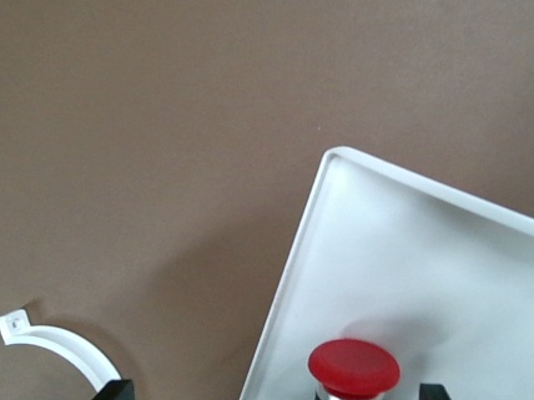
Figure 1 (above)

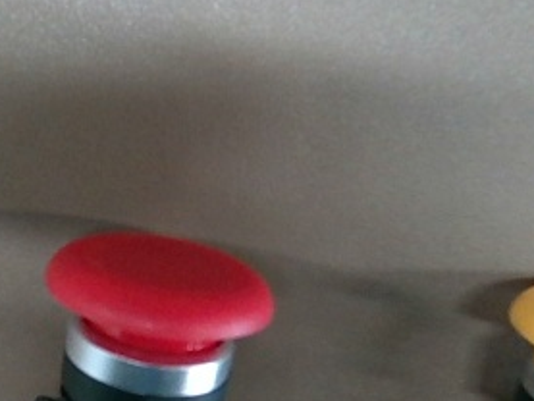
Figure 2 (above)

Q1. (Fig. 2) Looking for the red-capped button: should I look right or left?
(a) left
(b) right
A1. (a) left

